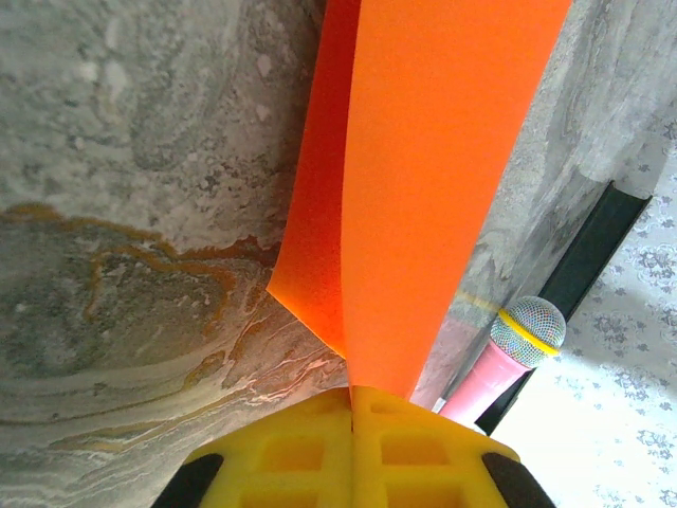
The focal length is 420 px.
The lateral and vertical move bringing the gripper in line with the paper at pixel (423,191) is 1.7 centimeters right and 4.4 centimeters up.
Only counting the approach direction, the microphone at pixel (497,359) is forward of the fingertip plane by 19.0 centimeters.
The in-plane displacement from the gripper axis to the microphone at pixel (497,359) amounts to 11.7 centimeters right and 14.3 centimeters down.
